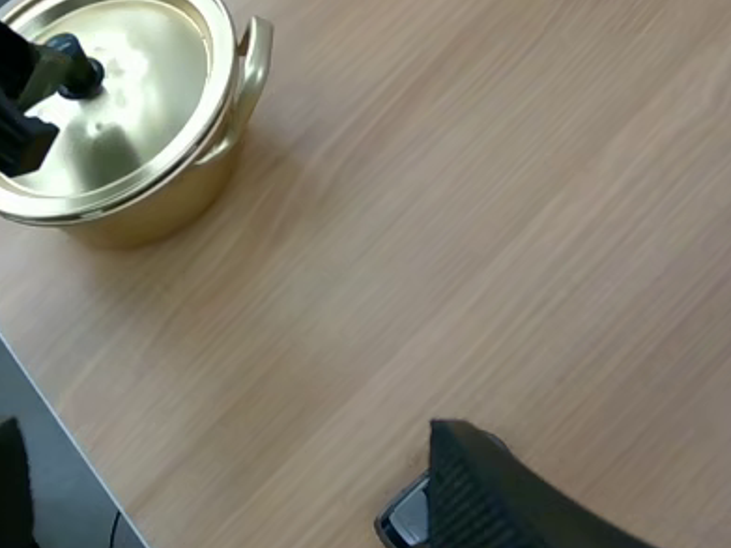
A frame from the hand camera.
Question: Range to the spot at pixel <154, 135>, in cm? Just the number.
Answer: 35.7

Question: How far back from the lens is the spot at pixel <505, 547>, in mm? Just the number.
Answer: 86

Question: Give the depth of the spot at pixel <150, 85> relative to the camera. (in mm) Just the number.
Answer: 372

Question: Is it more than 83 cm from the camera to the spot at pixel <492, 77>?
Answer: No

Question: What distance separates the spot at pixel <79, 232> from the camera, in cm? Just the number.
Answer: 38.8

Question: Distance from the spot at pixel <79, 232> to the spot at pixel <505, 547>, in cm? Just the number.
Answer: 35.3

